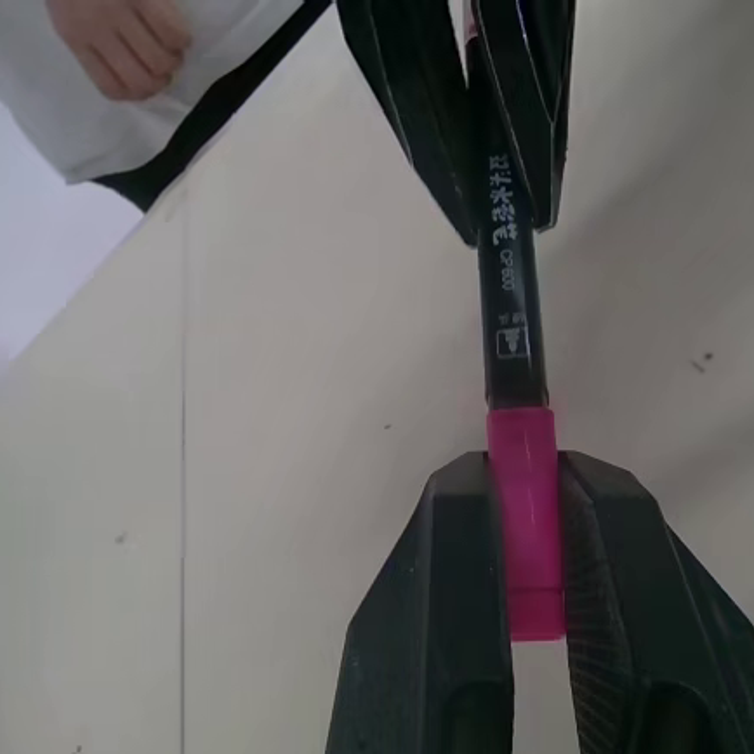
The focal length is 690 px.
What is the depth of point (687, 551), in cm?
7.1
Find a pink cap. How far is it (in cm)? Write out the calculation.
Pixel: (520, 433)
Opposite edges: (519, 408), (536, 640)
Size in pixels = sqrt((536 - 519)**2 + (640 - 408)**2) = 233 px
True size ~ 3.2 cm
Depth = focal length * true size / size in pixels = 690 * 3.2 / 233 = 9.5 cm
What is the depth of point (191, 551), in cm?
28.6
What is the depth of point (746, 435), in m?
0.15
